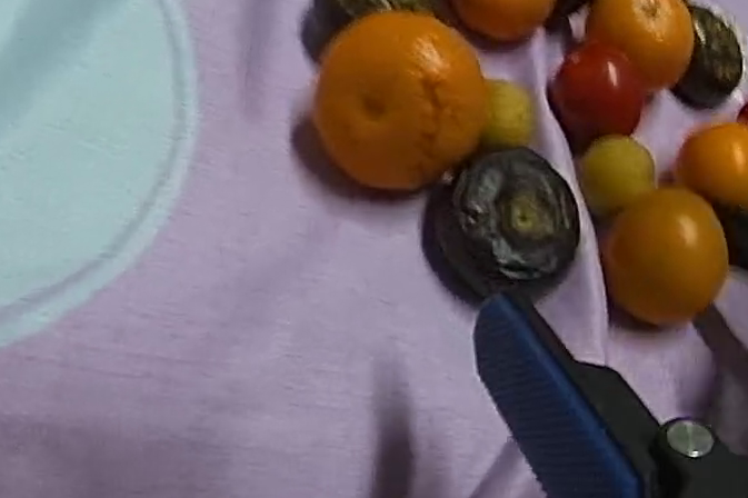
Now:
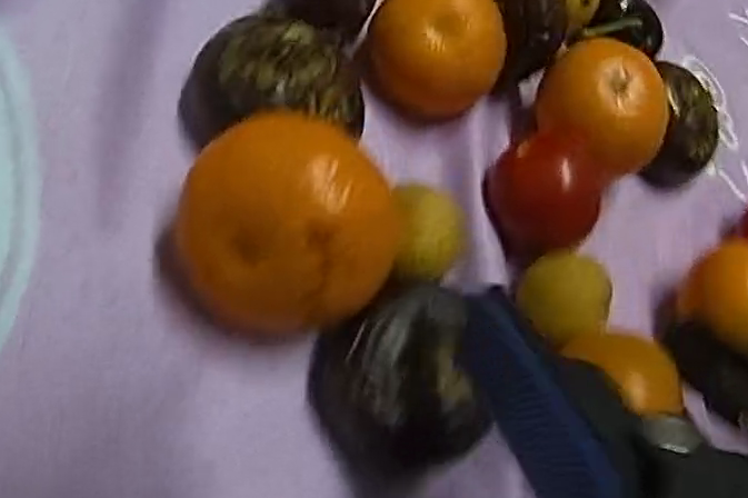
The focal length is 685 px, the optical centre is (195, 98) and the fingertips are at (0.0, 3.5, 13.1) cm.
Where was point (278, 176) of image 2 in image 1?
[397, 43]
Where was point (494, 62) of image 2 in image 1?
out of view
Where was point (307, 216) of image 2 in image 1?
[421, 70]
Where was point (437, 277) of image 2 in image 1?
[518, 144]
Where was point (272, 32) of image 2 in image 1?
out of view
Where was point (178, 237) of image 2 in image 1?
[312, 117]
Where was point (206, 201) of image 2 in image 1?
[338, 75]
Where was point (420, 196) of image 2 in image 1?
[499, 85]
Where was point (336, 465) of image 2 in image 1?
[449, 296]
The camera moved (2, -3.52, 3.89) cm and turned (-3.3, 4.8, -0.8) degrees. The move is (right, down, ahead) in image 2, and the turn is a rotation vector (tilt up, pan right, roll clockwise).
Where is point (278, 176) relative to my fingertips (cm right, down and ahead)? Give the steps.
Match in image 1: (397, 43)
Lens distortion: small
With the camera's turn undone = (397, 43) rotated by (3.3, -4.8, 0.8) degrees = (338, 7)
Shift in y = 7 - 176 = -169 px
Pixels from centre = 7 - 98 = -91 px
Depth = (focal length × move down - pixels from centre × move ahead) / shift = (685 × (-3.52) - (-91) × 3.89) / (-169) = (-2411.2 - (-353.99)) / (-169) = -2057.21 / (-169) = 12.2 cm
Right of the camera = (x - centre x) × depth / focal length = (278 - 195) × 12.2 / 685 = 1.5 cm
Down from the camera = (y - centre y) × depth / focal length = (176 - 98) × 12.2 / 685 = 1.4 cm
Offset = (right, down, depth) - fingertips = (1.5, 1.4, 12.2) - (0.0, 3.5, 13.1) = (1.5, -2.1, -0.9) cm
If I closed now, would that point be between the fingertips? no
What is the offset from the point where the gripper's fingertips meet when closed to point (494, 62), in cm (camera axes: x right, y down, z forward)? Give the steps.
Match in image 1: out of view, so can't triangulate
Depth ≈ 17.1 cm
Right of the camera ≈ 8.0 cm
Down from the camera ≈ -0.9 cm
Offset = (right, down, depth) - fingertips = (8.0, -0.9, 17.1) - (0.0, 3.5, 13.1) = (8.0, -4.4, 4.0) cm
If I closed now, would that point be between the fingertips? no
